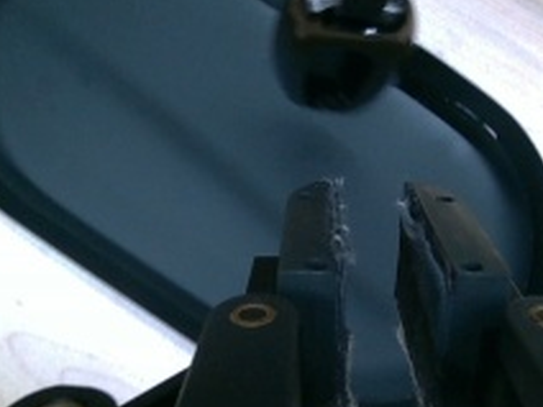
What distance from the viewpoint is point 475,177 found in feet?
0.827

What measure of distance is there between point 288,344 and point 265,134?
0.200m

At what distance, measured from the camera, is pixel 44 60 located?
27.1 centimetres

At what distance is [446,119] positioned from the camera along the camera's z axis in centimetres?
25.4

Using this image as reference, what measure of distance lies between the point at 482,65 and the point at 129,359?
0.709 ft

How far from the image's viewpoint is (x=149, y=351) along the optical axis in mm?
262

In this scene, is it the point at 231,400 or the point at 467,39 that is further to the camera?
the point at 467,39

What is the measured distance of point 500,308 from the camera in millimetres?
73

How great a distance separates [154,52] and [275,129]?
67mm

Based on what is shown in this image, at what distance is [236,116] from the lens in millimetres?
262

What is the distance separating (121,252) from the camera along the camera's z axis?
26.4cm

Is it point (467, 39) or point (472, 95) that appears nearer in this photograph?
point (472, 95)

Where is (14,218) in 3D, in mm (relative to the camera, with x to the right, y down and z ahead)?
(-118, 7, 270)

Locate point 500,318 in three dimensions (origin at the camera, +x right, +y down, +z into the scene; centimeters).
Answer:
(3.1, 1.6, 7.2)

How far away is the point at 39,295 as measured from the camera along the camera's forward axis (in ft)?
0.879

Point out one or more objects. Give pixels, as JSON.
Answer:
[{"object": "fob", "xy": [347, 29]}]

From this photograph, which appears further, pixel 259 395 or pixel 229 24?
pixel 229 24

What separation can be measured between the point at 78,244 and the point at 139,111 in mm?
68
